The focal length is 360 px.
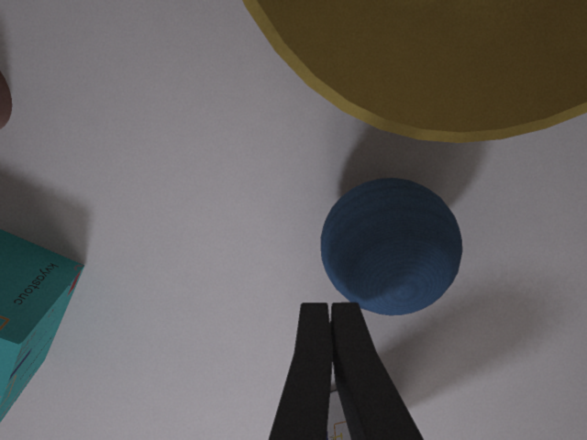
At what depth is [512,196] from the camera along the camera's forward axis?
0.149 meters

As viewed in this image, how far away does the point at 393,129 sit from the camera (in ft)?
0.321

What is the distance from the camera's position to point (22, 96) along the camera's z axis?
13.1cm

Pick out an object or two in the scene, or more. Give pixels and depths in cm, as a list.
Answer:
- ball (391, 246): 10.8 cm

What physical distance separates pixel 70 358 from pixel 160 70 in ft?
0.580

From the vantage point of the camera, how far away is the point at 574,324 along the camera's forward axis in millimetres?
187

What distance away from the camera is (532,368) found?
207 mm

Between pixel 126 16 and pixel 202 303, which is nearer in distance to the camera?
pixel 126 16

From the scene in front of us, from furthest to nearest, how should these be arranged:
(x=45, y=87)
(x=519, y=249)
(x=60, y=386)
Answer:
(x=60, y=386), (x=519, y=249), (x=45, y=87)

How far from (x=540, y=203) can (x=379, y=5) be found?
0.106 metres

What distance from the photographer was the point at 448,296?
17.8 cm

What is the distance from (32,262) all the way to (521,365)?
0.258 metres

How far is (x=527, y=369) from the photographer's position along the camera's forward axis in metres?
0.207

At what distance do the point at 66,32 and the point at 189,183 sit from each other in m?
0.064

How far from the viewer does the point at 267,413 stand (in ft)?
0.767

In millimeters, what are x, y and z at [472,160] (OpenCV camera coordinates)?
(71, -23, 141)

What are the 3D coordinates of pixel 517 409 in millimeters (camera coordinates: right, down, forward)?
(142, 120, 227)

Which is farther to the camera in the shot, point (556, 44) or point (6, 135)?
point (6, 135)
